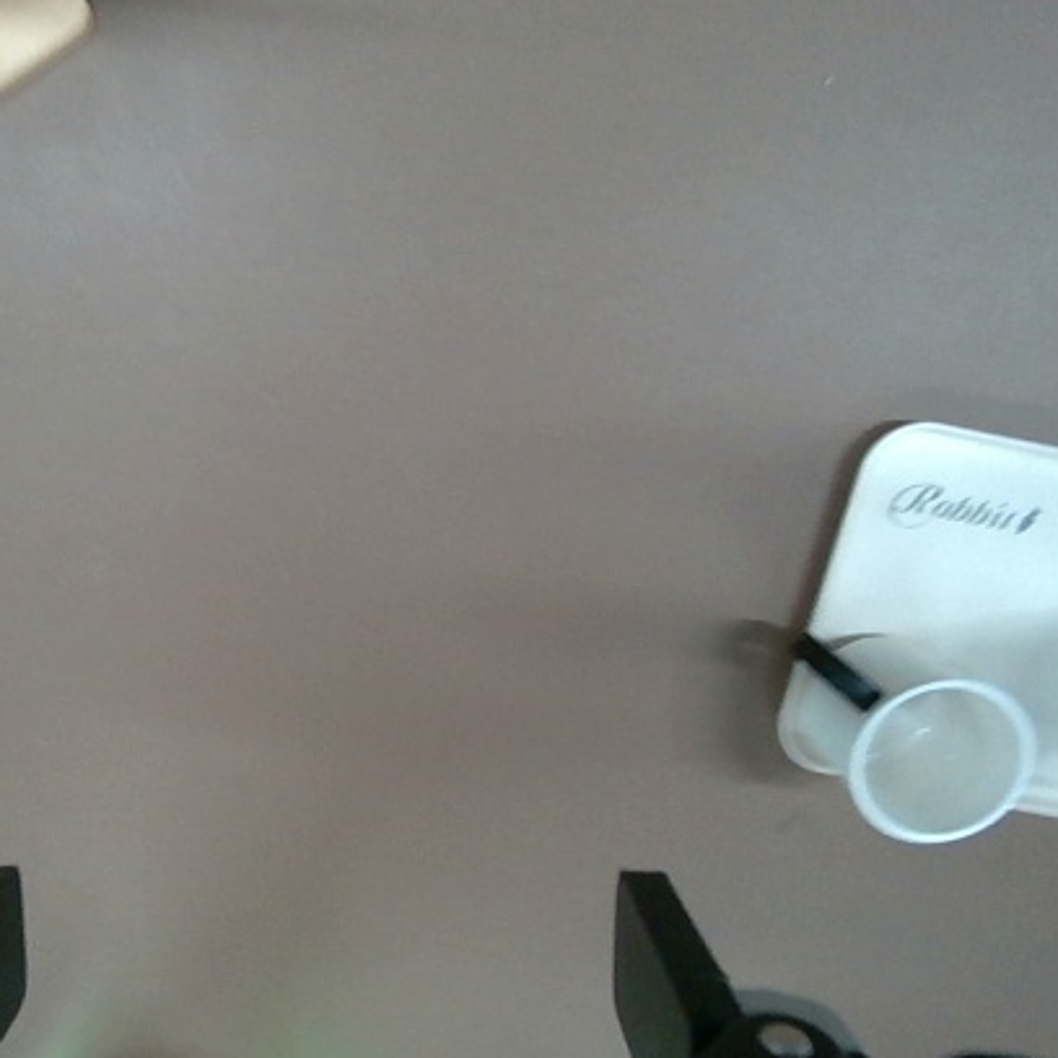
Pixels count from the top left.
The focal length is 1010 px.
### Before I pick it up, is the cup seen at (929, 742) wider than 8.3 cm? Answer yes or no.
Yes.

